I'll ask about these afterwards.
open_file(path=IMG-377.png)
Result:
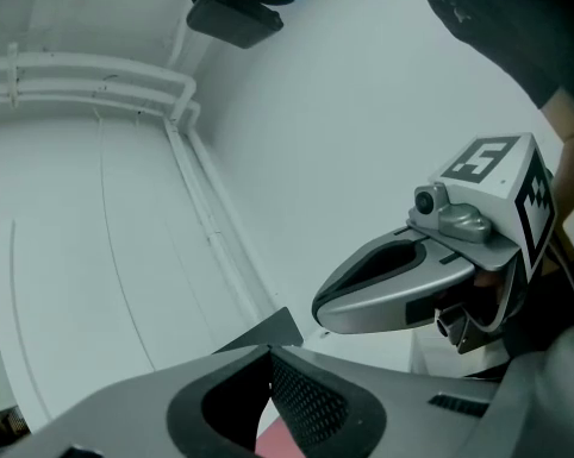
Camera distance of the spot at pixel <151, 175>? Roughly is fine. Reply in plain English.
93 cm.
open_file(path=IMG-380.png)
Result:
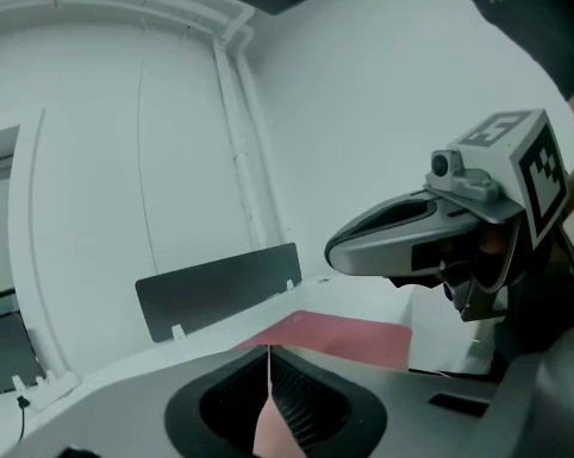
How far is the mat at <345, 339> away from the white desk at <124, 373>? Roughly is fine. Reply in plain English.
About 63 cm apart.
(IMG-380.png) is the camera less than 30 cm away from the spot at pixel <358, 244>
yes
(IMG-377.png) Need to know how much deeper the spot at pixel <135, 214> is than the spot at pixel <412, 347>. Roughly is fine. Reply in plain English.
28 cm, approximately.
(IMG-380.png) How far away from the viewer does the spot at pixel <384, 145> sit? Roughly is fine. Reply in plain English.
The spot at pixel <384, 145> sits about 90 cm away.
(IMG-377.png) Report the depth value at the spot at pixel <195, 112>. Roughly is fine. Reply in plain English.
Its depth is about 133 cm.
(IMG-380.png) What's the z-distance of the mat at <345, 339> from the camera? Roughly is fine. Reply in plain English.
Looks like 39 cm.
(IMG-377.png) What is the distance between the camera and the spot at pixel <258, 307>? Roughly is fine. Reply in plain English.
Estimated at 95 cm.
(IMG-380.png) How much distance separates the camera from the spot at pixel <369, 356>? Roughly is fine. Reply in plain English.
It's 31 cm away.
